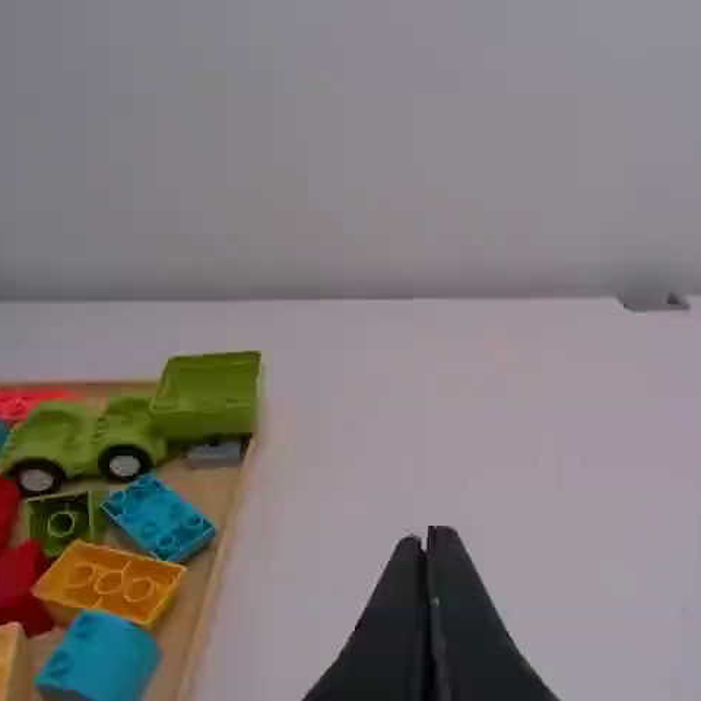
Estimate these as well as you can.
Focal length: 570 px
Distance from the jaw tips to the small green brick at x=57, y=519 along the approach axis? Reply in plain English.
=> To be level with the small green brick at x=57, y=519, the gripper must still advance 0.163 m.
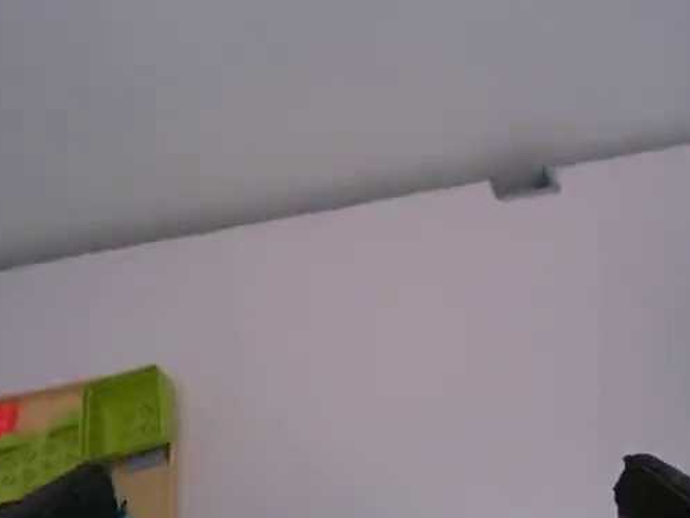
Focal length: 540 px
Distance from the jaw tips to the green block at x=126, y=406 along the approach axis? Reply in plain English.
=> To be level with the green block at x=126, y=406, the gripper must still advance 0.274 m.
